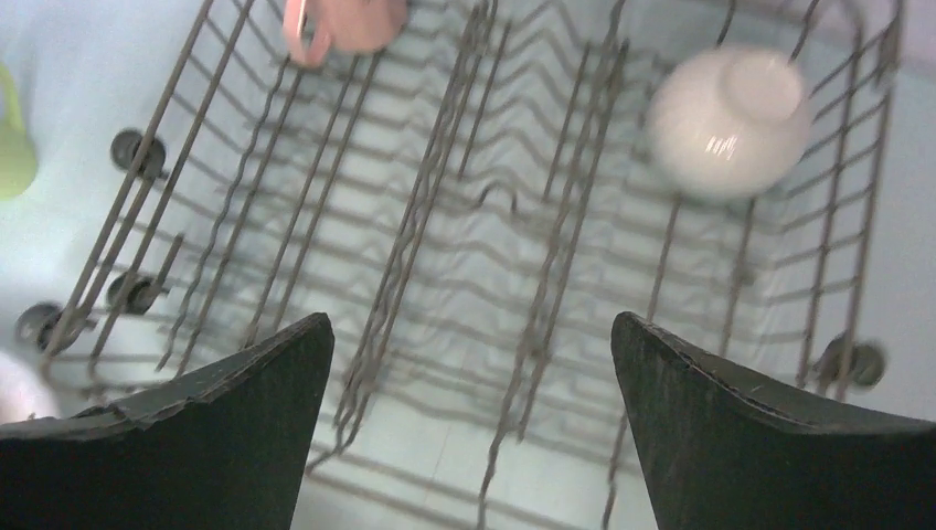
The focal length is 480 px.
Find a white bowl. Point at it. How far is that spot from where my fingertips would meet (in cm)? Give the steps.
Where the fingertips would meet: at (469, 323), depth ~ 14.9 cm
White bowl: at (730, 118), depth ~ 31.7 cm
Ahead = object depth - fingertip depth = 31.7 - 14.9 = 16.8 cm
Right of the fingertips ~ 17.4 cm
Down from the fingertips ~ -11.7 cm
Total distance = sqrt(ahead**2 + right**2 + down**2) = sqrt(16.8**2 + 17.4**2 + (-11.7)**2) = 26.9 cm
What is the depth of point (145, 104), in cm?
40.3
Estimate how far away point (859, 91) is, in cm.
39.6
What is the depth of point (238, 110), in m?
0.399
